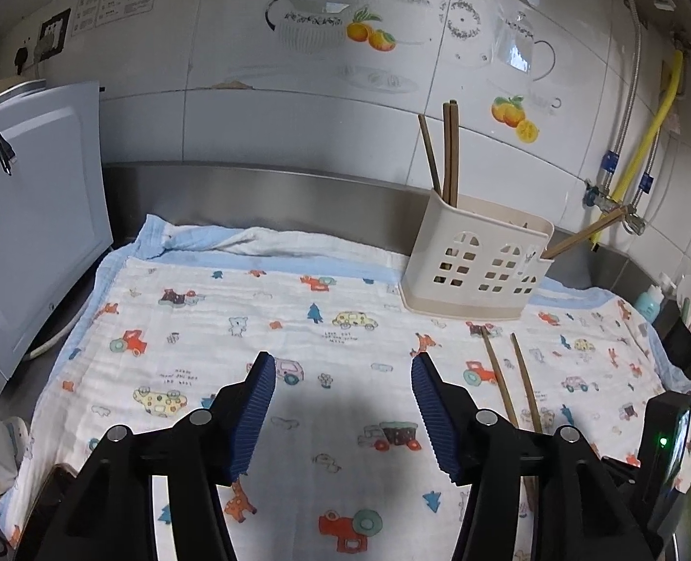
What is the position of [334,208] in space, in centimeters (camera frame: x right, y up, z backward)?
(-1.5, 9.8, -40.4)

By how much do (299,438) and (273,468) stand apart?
3.4cm

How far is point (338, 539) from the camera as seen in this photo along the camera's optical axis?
0.483ft

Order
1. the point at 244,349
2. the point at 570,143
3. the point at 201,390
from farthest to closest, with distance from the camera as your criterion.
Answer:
the point at 570,143
the point at 244,349
the point at 201,390

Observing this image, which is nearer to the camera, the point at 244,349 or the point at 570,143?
the point at 244,349

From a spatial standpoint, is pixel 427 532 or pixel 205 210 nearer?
pixel 427 532

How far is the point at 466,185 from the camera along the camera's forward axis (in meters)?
0.424

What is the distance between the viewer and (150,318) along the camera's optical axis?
27.0 centimetres

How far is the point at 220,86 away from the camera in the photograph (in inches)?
12.33

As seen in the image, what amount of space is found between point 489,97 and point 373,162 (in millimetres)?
206

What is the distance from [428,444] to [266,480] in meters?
0.135

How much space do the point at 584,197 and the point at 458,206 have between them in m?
0.353

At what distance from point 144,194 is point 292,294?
0.275 meters

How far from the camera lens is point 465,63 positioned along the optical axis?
310mm

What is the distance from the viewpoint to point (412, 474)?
198 mm

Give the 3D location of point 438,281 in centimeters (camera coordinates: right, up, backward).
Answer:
(10.9, -0.1, -34.1)

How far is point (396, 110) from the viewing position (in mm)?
355

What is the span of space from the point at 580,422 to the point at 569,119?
18.36 inches

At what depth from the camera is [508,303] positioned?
36.8cm

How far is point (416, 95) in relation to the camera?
0.341 m

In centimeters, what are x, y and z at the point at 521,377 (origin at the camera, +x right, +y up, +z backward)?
(20.8, -11.4, -29.8)

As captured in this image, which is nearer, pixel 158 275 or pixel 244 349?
pixel 244 349

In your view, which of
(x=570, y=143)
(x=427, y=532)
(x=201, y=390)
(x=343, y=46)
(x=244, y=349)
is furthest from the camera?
(x=570, y=143)
